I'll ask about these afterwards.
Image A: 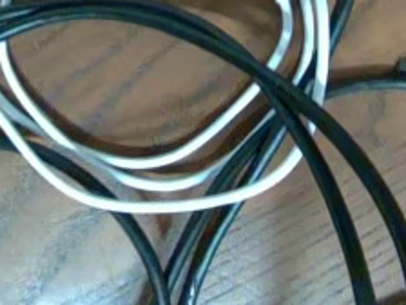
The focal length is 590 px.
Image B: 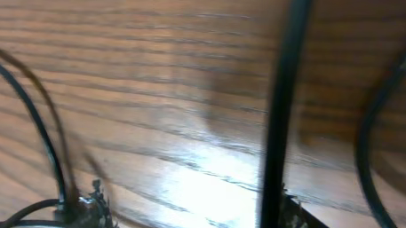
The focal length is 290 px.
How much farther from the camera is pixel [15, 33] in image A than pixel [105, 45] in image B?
0.032 metres
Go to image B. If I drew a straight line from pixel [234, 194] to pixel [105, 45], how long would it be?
0.096 metres
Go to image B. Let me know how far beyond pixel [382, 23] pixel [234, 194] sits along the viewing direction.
0.030 metres
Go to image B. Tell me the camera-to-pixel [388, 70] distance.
0.105 metres
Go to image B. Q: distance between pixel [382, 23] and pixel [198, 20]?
0.067 metres
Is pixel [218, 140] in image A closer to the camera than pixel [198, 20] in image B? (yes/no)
no
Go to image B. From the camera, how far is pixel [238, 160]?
0.129 metres
